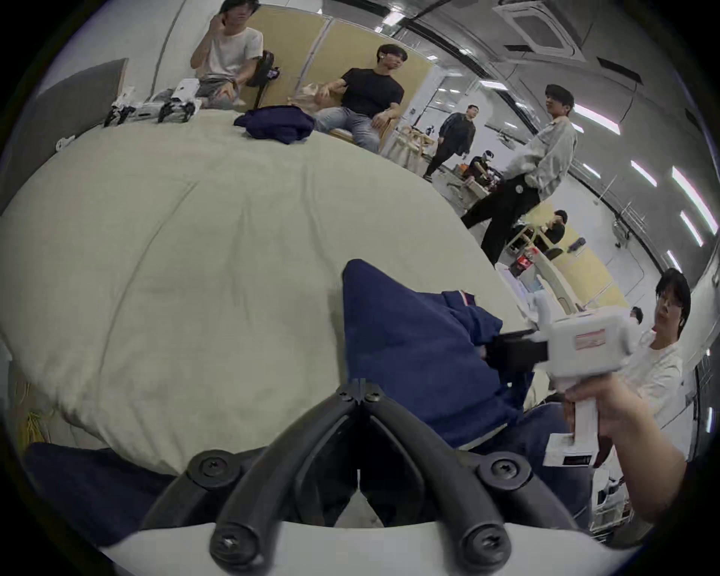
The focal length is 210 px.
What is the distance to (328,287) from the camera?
0.27 meters

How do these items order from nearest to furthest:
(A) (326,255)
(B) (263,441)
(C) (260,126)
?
(B) (263,441) → (A) (326,255) → (C) (260,126)

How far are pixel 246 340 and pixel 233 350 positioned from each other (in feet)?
0.06

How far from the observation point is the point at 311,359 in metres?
0.20

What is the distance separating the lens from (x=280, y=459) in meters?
0.05

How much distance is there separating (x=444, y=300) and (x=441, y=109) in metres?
8.27

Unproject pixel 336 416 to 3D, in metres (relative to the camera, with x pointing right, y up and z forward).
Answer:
(-0.010, -0.052, 0.077)

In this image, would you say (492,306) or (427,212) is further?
(427,212)

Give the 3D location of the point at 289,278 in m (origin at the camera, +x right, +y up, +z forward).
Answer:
(-0.087, 0.013, 0.252)

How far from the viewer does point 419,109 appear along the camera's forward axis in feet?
17.45

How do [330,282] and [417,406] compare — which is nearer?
[417,406]

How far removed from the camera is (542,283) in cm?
180.0

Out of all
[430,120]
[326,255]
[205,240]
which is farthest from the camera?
[430,120]

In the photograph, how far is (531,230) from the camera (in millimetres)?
2765

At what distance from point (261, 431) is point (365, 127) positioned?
5.220 ft

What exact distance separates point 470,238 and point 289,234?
0.68 metres

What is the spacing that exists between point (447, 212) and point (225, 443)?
0.94 meters

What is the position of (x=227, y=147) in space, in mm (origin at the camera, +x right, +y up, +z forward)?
(-348, 369, 404)

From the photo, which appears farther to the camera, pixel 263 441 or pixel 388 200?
pixel 388 200

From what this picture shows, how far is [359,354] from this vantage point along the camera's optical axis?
8.15 inches

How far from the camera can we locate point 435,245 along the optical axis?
20.22 inches

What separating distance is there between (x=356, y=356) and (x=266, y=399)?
0.317 ft

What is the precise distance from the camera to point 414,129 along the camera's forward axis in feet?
9.05
